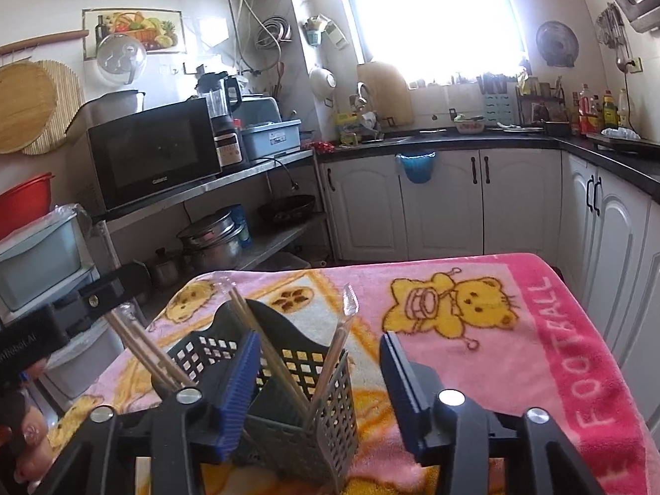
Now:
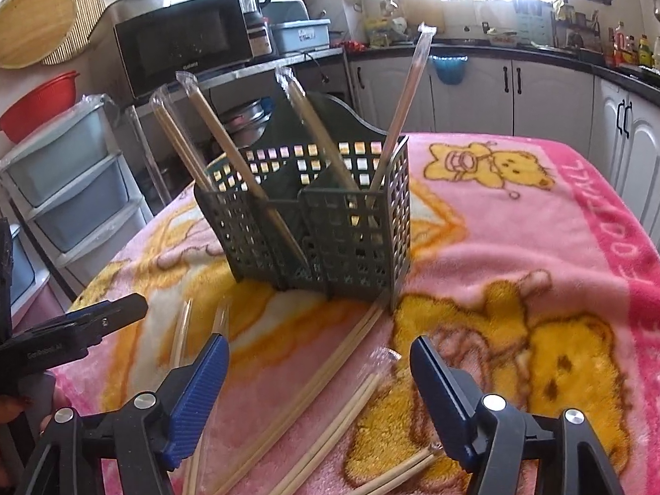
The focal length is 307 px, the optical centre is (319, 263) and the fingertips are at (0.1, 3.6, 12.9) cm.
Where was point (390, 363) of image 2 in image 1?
out of view
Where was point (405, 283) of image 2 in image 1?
[352, 465]
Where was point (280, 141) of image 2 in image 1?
[228, 335]
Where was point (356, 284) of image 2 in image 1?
[304, 474]
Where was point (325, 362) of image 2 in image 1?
out of view
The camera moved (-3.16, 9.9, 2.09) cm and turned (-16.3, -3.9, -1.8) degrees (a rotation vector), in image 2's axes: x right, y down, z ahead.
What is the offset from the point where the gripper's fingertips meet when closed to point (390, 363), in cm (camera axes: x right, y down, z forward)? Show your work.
In image 1: out of view, so can't triangulate
Depth ≈ 20.6 cm
Right of the camera ≈ 5.0 cm
Down from the camera ≈ 7.1 cm
From the fingertips = (right, down, depth) − fingertips = (5.0, 7.1, 20.6) − (0.1, 3.6, 12.9) = (4.9, 3.5, 7.7) cm
Would the fingertips close on that exact spot? no
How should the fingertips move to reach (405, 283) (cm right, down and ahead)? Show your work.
In image 1: (352, 465)
Lens distortion: too large to triangulate
Depth ≈ 26.3 cm
Right of the camera ≈ 7.6 cm
Down from the camera ≈ 1.8 cm
From the fingertips = (right, down, depth) − fingertips = (7.6, 1.8, 26.3) − (0.1, 3.6, 12.9) = (7.5, -1.8, 13.4) cm
Would the fingertips close on that exact spot? no
